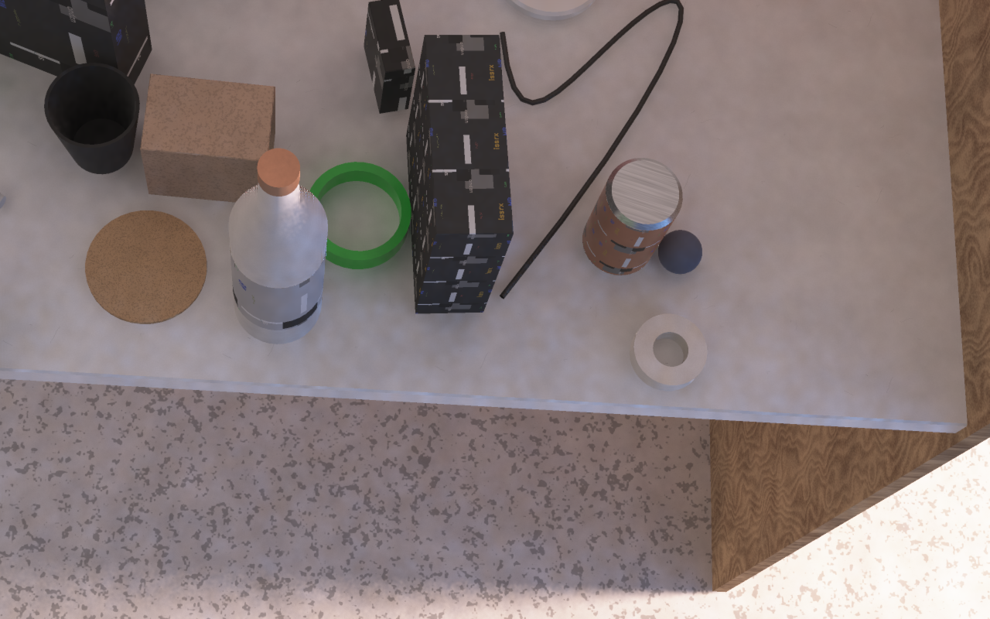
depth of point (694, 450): 2.42 meters.
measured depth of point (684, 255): 1.47 meters.
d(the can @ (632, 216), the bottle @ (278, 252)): 0.31 meters.
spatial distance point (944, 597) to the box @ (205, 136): 1.47 meters.
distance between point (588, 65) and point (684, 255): 0.22 meters.
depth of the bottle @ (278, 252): 1.25 meters.
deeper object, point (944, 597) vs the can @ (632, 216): Point (944, 597).
